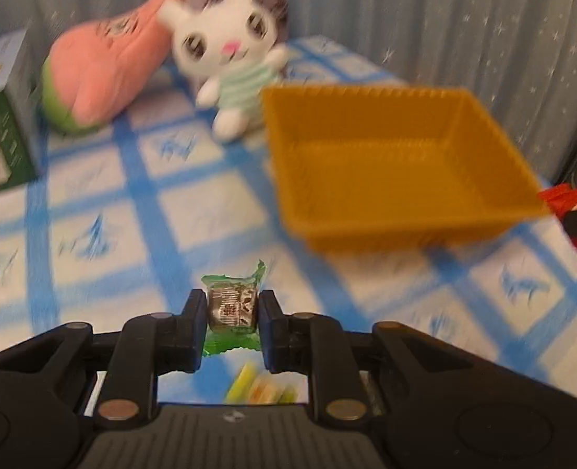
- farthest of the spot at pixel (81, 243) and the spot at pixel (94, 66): the spot at pixel (94, 66)
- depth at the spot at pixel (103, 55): 40.2 cm
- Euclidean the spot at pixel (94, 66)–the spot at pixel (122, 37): 5.9 cm
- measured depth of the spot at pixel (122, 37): 41.7 cm
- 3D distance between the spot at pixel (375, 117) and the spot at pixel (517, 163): 17.6 cm
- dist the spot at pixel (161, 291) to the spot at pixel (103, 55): 30.7 cm
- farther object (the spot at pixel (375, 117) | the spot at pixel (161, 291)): the spot at pixel (375, 117)
